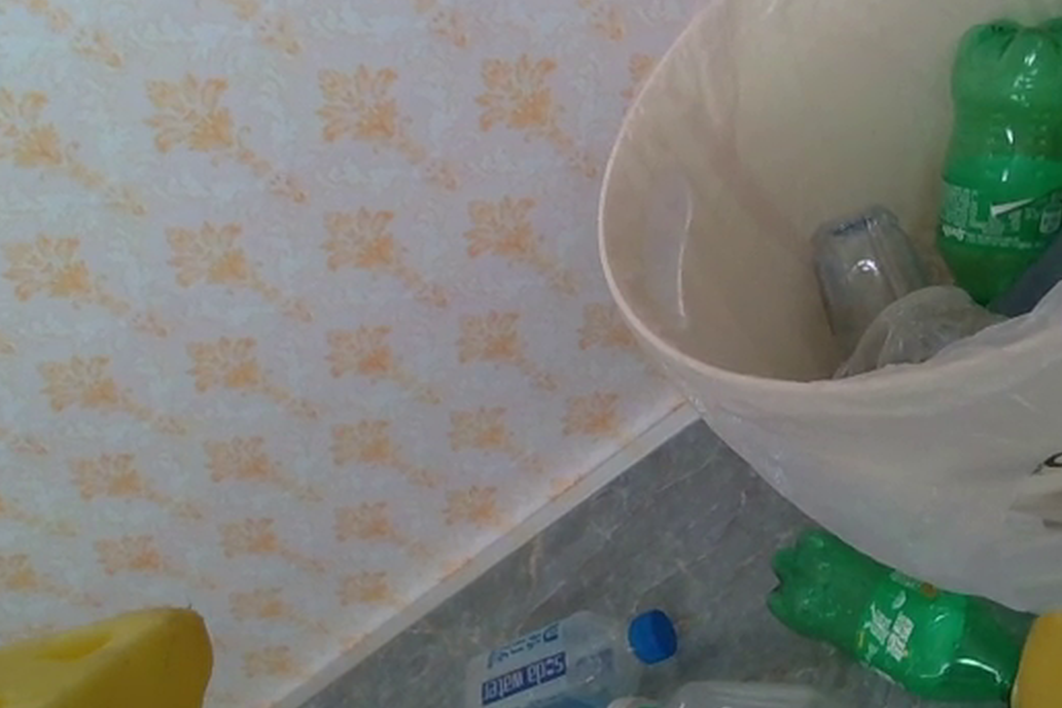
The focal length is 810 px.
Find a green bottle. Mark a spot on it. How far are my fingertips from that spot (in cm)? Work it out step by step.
Where the fingertips would meet: pixel (618, 649), depth: about 9.3 cm
Green bottle: pixel (1009, 149), depth: about 36.6 cm
Ahead = object depth - fingertip depth = 36.6 - 9.3 = 27.3 cm
Right of the fingertips: about 18.0 cm
Down from the fingertips: about -12.6 cm
Total distance = sqrt(ahead^2 + right^2 + down^2) = sqrt(27.3^2 + 18.0^2 + (-12.6)^2) = 35.0 cm
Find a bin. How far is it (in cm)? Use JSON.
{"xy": [937, 457], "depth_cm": 23.5}
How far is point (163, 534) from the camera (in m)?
0.659
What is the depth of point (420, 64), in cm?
47.5
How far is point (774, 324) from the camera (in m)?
0.424
